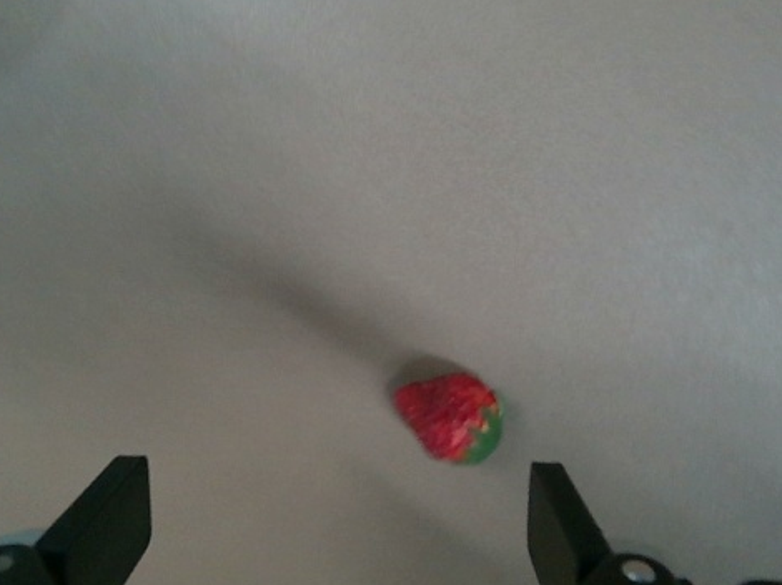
[INFO] true width of the red strawberry: 3.1cm
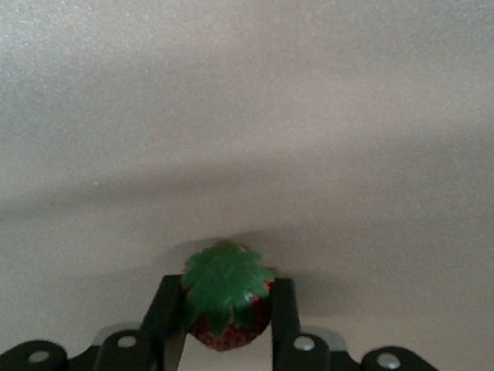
[INFO] true width of the red-green strawberry: 2.6cm
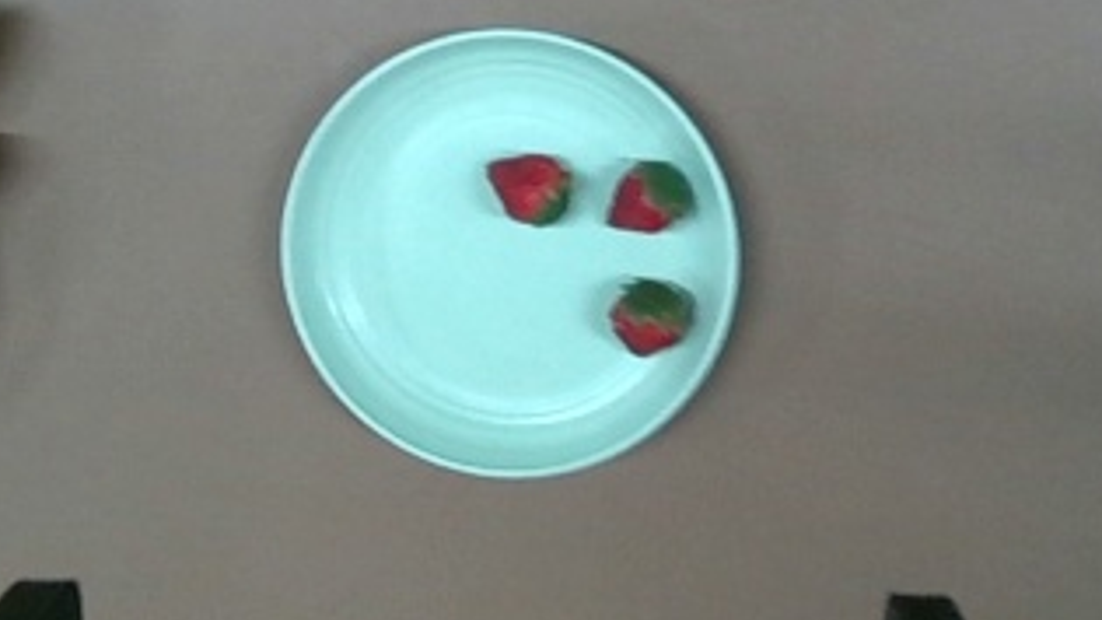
[INFO] true width of the pale mint plate: 20.0cm
